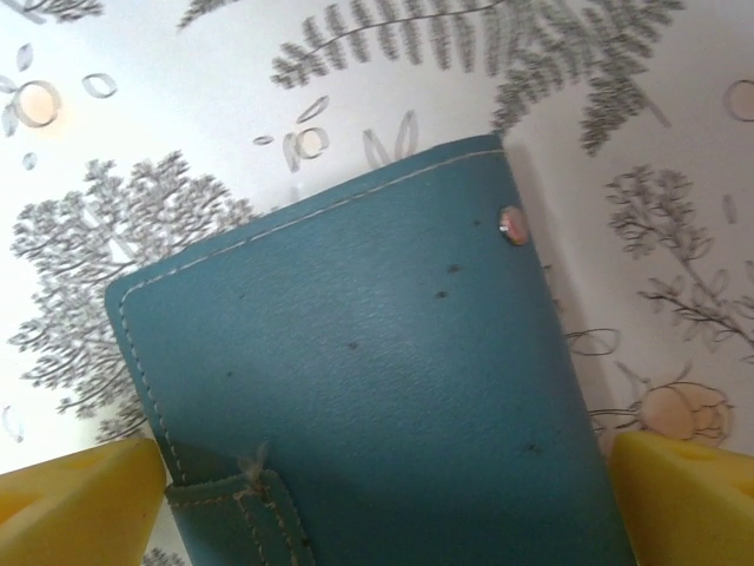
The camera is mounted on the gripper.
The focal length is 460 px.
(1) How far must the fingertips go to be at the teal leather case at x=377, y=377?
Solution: Roughly 2.3 cm
